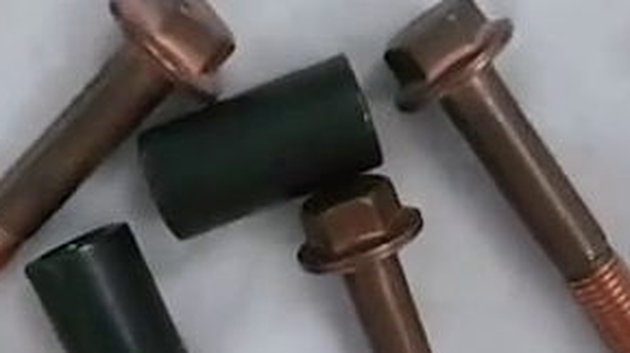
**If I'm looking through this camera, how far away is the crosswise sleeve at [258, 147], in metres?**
0.154 metres.

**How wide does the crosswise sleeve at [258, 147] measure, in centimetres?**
The crosswise sleeve at [258, 147]: about 1.8 centimetres.

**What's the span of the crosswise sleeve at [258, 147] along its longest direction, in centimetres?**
Roughly 3.7 centimetres.

